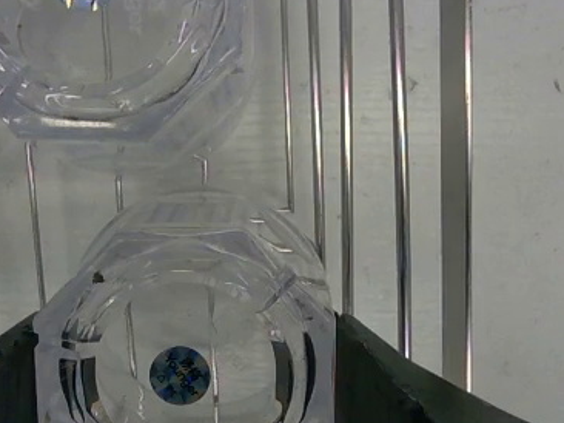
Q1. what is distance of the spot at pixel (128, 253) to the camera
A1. 12.1 centimetres.

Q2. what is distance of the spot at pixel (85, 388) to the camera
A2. 12.3 centimetres.

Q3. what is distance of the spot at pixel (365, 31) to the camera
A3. 24.2 centimetres.

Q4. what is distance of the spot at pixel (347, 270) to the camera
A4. 24.6 centimetres.

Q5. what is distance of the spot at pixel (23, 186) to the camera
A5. 22.6 centimetres.

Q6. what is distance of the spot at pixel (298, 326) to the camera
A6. 12.6 centimetres.

